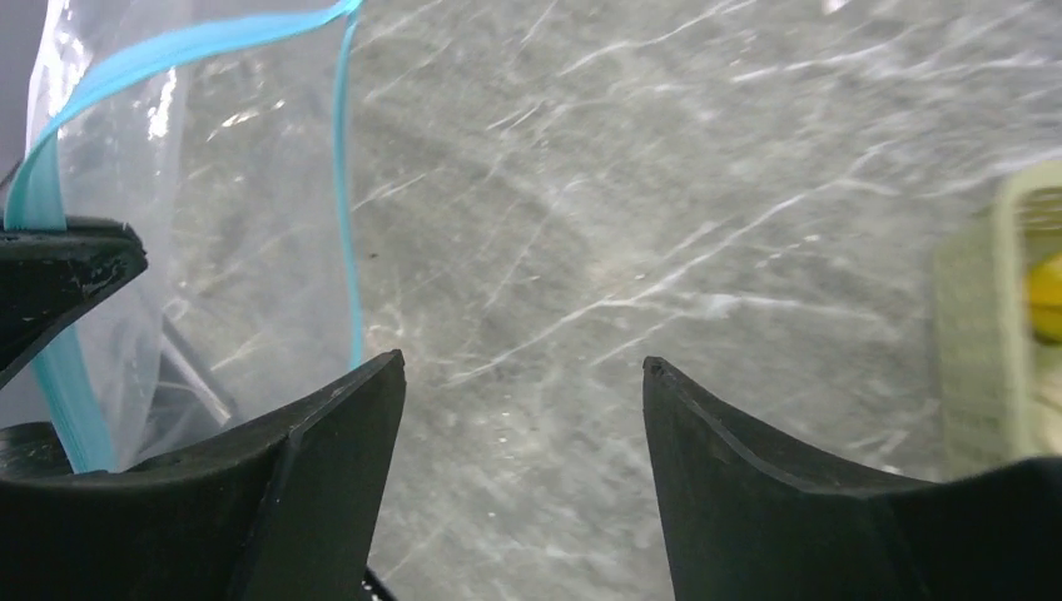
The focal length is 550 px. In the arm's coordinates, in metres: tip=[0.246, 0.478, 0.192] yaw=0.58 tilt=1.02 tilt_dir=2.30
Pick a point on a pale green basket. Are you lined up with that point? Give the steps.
Pale green basket: pixel (1001, 422)
Spot straight below the gripper: (605, 368)
Offset right in the image ≈ 0.164 m
Offset up in the image ≈ -0.022 m
Image right, in the arm's axes = (cos(yaw), sin(yaw)) = (cos(0.58), sin(0.58)) = (0.836, 0.548)
Image up, in the arm's axes = (-sin(yaw), cos(yaw)) = (-0.548, 0.836)
Move = offset right × image right + offset up × image up = 0.164 × (0.836, 0.548) + (-0.022) × (-0.548, 0.836) = (0.149, 0.071) m
Target = tip + move = (0.246, 0.478) + (0.149, 0.071) = (0.395, 0.549) m
Distance to move = √(0.149² + 0.071²) = 0.165 m
Lined up (within 0.02 m)? 0.165 ≥ 0.02, so no
